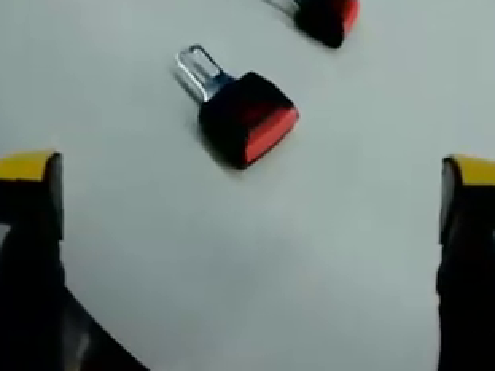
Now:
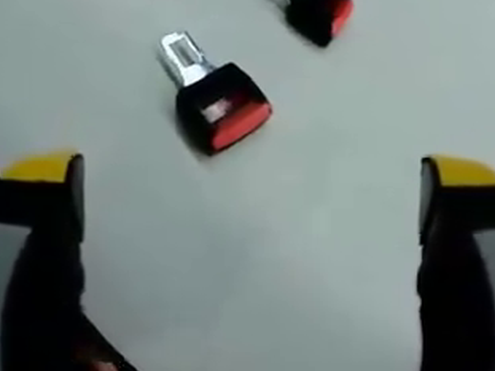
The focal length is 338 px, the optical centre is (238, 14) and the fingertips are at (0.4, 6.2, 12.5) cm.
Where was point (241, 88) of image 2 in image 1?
[265, 96]
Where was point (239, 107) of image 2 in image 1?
[266, 116]
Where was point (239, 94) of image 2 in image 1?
[265, 103]
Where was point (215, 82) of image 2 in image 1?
[238, 93]
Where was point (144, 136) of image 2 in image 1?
[166, 153]
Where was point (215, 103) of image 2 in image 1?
[241, 115]
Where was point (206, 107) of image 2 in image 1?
[232, 120]
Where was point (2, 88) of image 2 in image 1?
[7, 111]
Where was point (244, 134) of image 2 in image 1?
[273, 143]
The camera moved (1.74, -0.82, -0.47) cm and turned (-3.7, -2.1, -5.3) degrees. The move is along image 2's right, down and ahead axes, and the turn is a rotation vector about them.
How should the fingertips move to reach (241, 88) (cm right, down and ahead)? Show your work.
In image 1: (265, 96)
Lens distortion: small
Without the rotation = (265, 96) rotated by (3.7, 2.1, 5.3) degrees = (270, 76)
Disparity in x = 270 - 241 = 29 px
Pixels from centre = 270 - 238 = 32 px
Depth = (focal length * move right - pixels from centre * move ahead) / disparity = (338 * 1.74 - 32 * (-0.47)) / 29 = (588.12 - (-15.04)) / 29 = 603.16 / 29 = 20.8 cm
Right of the camera = (x - centre x) * depth / focal length = (241 - 238) * 20.8 / 338 = 0.2 cm
Down from the camera = (y - centre y) * depth / focal length = (88 - 14) * 20.8 / 338 = 4.6 cm
From the fingertips = (right, down, depth) - fingertips = (0.2, 4.6, 20.8) - (0.4, 6.2, 12.5) = (-0.2, -1.6, 8.3) cm
Would closing now pinch that exact spot? no
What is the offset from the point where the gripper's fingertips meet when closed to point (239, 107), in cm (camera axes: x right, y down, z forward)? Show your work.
In image 1: (266, 116)
Lens distortion: small
Without the rotation = (266, 116) rotated by (3.7, 2.1, 5.3) degrees = (269, 96)
Disparity in x = 269 - 239 = 30 px
Pixels from centre = 269 - 238 = 31 px
Depth = (focal length * move right - pixels from centre * move ahead) / disparity = (338 * 1.74 - 31 * (-0.47)) / 30 = (588.12 - (-14.57)) / 30 = 602.69 / 30 = 20.1 cm
Right of the camera ~ 0.1 cm
Down from the camera ~ 5.7 cm
From the fingertips = (right, down, depth) - fingertips = (0.1, 5.7, 20.1) - (0.4, 6.2, 12.5) = (-0.3, -0.5, 7.6) cm
Would closing now pinch that exact spot? no
